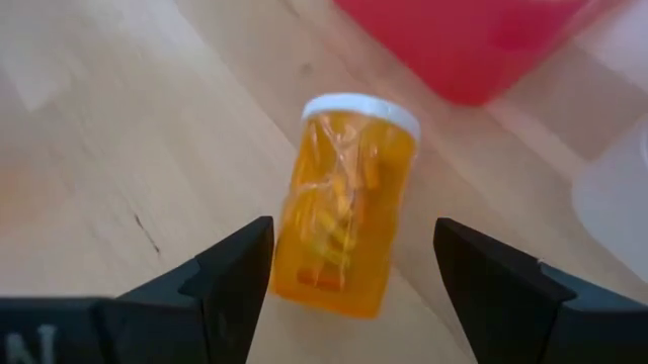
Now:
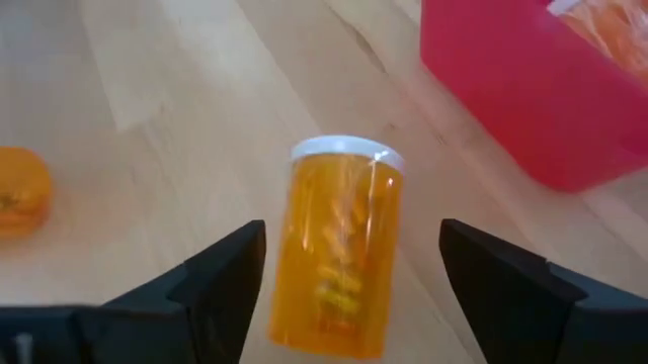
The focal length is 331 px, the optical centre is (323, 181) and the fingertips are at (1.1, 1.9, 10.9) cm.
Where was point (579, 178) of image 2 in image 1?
[482, 89]
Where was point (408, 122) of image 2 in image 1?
[323, 61]
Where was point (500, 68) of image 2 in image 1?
out of view
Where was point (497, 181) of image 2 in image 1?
[411, 105]
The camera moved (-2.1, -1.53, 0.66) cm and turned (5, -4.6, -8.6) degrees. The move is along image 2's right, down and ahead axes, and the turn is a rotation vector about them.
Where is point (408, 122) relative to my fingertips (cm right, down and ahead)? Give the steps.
Match in image 1: (323, 61)
Lens distortion: small
Corrected for the turn = (323, 61) rotated by (-5, 4.6, 8.6) degrees = (365, 95)
Disparity in x = 365 - 408 = -43 px
Pixels from centre = 365 - 323 = 42 px
Depth = (focal length × move right - pixels from centre × move ahead) / disparity = (331 × (-2.1) - 42 × 0.66) / (-43) = (-695.1 - 27.72) / (-43) = -722.82 / (-43) = 16.8 cm
Right of the camera = (x - centre x) × depth / focal length = (408 - 323) × 16.8 / 331 = 4.3 cm
Down from the camera = (y - centre y) × depth / focal length = (122 - 181) × 16.8 / 331 = -3.0 cm
From the fingertips = (right, down, depth) - fingertips = (4.3, -3.0, 16.8) - (1.1, 1.9, 10.9) = (3.2, -4.9, 5.9) cm
Between the fingers? no
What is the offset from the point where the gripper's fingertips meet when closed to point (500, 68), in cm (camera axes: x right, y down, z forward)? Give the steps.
Match in image 1: out of view, so can't triangulate
Depth by eye ≈ 13.2 cm
Right of the camera = (x - centre x) × depth / focal length = (500 - 323) × 13.2 / 331 = 7.1 cm
Down from the camera = (y - centre y) × depth / focal length = (68 - 181) × 13.2 / 331 = -4.5 cm
From the fingertips = (right, down, depth) - fingertips = (7.1, -4.5, 13.2) - (1.1, 1.9, 10.9) = (6.0, -6.4, 2.3) cm
Between the fingers? no
